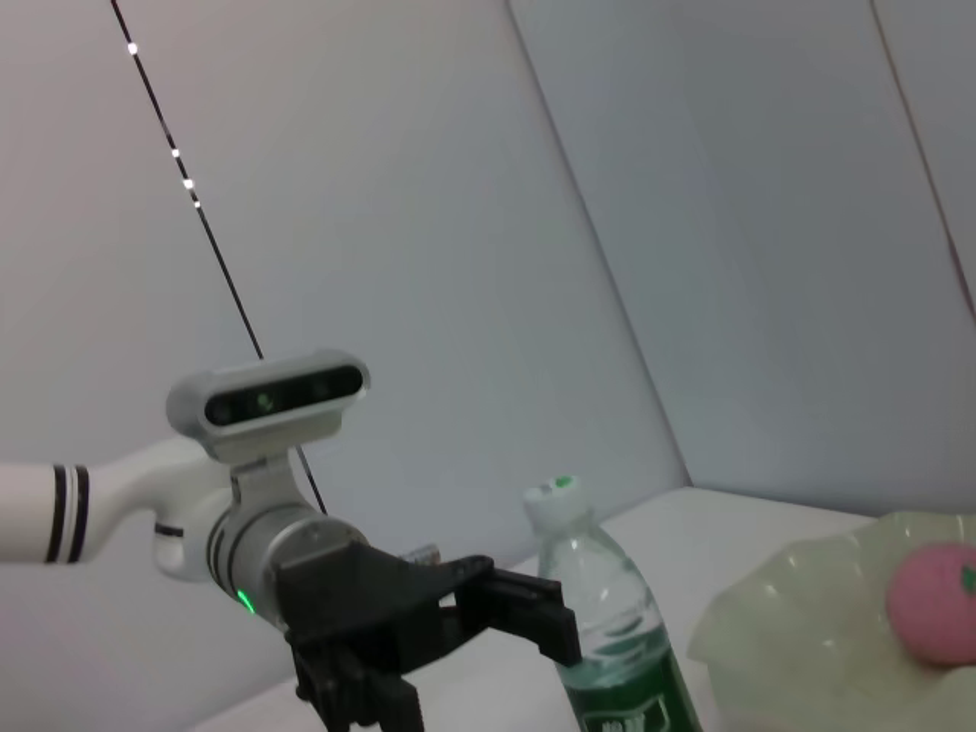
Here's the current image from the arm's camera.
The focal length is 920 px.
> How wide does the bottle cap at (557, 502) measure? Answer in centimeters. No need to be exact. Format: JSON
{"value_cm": 3}
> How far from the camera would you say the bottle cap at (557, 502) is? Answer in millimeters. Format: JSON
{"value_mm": 453}
